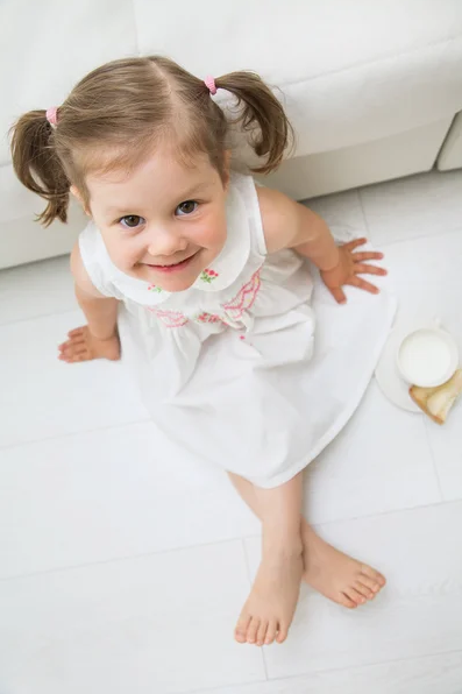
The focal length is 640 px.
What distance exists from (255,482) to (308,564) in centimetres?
16

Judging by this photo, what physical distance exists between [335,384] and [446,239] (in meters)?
0.35

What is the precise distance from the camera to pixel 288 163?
3.33 feet

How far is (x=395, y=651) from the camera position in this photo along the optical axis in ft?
3.45

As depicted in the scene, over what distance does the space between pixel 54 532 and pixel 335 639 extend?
0.54 m

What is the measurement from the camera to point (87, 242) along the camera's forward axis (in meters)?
0.92

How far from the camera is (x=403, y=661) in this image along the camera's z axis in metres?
1.05

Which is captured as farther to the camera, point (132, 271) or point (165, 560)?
point (165, 560)

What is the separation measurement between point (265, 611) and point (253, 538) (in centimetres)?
13

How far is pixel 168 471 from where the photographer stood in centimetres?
117

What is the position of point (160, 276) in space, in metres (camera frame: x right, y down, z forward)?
(-0.09, -0.08, 0.76)

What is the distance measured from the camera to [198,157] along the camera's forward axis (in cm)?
68

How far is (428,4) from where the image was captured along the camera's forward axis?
77 centimetres

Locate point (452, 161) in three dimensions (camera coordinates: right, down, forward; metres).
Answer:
(0.39, -0.33, 1.11)

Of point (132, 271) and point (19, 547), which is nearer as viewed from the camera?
point (132, 271)

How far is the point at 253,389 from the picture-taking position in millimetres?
1035

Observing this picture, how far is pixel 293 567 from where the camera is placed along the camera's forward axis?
1.04 meters

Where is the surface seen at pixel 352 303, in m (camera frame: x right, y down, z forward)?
(0.22, -0.08, 1.15)

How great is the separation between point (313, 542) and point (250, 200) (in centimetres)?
57

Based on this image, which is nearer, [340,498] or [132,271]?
[132,271]

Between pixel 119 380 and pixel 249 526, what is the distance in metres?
0.37
